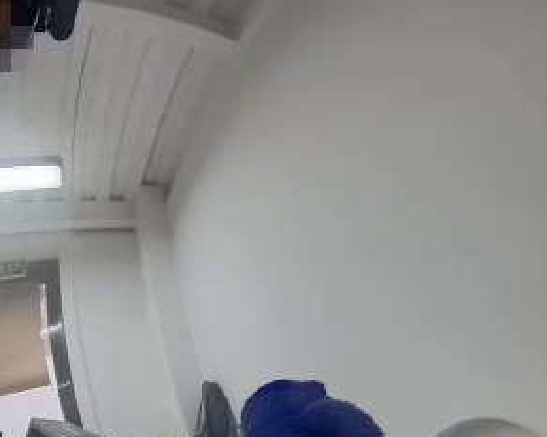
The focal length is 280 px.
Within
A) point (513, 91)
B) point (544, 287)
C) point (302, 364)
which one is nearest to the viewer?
point (544, 287)

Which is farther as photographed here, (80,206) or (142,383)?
(80,206)

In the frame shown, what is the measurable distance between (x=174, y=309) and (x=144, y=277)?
31.5cm

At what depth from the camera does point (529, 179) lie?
1.271 ft

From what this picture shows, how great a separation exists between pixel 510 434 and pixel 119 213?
90.87 inches

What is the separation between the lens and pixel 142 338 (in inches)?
67.07

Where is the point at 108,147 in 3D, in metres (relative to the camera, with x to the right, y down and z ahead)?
(-0.999, -0.473, 1.769)

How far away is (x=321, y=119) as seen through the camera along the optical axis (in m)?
0.855

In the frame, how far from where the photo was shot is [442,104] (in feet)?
1.815

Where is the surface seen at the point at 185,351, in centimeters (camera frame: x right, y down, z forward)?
(-53.9, 73.4, 153.5)

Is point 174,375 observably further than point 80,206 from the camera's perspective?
No

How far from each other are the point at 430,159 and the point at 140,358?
1.865 metres

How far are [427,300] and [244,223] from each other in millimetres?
791

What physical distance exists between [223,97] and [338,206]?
107.3 cm

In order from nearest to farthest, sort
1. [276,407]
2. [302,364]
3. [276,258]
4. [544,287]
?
[276,407] → [544,287] → [302,364] → [276,258]

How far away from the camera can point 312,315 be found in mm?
751

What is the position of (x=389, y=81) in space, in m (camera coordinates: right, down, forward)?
(0.261, -0.347, 0.677)

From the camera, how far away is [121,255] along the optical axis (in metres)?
1.973

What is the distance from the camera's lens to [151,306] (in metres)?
1.669

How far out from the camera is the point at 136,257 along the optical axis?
2.004 meters

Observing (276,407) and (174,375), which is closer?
(276,407)

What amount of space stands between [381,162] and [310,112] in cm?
35.1

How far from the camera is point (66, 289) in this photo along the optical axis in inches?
66.88
